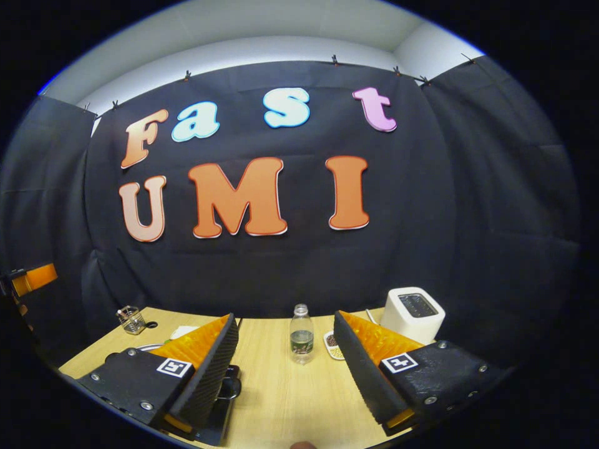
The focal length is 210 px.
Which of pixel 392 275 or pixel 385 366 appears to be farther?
pixel 392 275

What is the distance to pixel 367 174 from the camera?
771 mm

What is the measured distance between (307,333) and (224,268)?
464 mm

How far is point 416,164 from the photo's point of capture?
2.603 ft

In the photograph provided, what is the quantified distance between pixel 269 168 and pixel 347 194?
12.72 inches

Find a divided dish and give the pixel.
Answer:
[332,344]

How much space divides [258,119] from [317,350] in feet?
3.218

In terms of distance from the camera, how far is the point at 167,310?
28.81 inches

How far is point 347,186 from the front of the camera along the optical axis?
762mm

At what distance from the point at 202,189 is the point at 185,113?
1.568 ft

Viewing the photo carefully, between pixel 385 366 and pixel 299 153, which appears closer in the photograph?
pixel 385 366

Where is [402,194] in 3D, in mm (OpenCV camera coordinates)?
(455, -152, 793)

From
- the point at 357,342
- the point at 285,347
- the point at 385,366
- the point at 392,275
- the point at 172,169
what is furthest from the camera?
the point at 392,275

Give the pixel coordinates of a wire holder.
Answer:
[131,319]

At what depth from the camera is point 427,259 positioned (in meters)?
0.823

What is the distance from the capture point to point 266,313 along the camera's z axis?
2.512ft

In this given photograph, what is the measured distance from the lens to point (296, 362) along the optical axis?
427 millimetres

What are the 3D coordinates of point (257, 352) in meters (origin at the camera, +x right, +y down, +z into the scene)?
(-0.116, 0.435, 0.478)

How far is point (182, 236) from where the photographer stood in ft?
2.338
